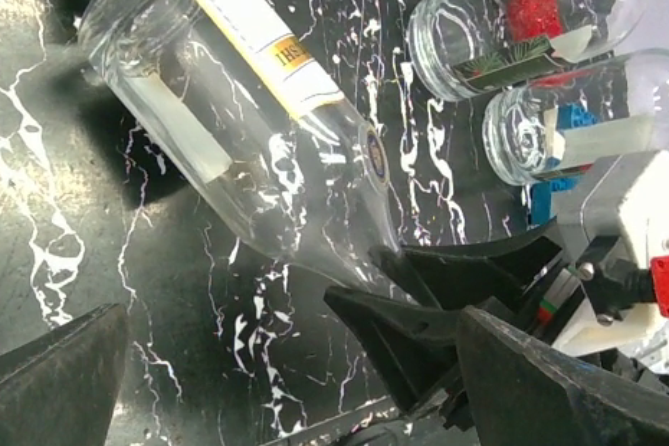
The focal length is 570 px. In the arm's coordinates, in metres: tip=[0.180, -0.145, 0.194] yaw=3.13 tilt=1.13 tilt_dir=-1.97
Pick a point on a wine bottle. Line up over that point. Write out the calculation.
Wine bottle: pixel (180, 35)
Where the gripper would land: (68, 318)
Offset right in the image ~ 0.016 m
Offset up in the image ~ 0.125 m
Image right, in the arm's axes = (cos(yaw), sin(yaw)) = (cos(3.13), sin(3.13)) = (-1.000, 0.012)
Image up, in the arm's axes = (-sin(yaw), cos(yaw)) = (-0.012, -1.000)
Move = offset right * image right + offset up * image up = 0.016 * (-1.000, 0.012) + 0.125 * (-0.012, -1.000) = (-0.018, -0.125) m
Target = tip + move = (0.180, -0.145) + (-0.018, -0.125) = (0.162, -0.270) m
Length of the move = sqrt((-0.018)**2 + (-0.125)**2) = 0.126 m
Lined up already (within 0.02 m)? 0.126 >= 0.02, so no
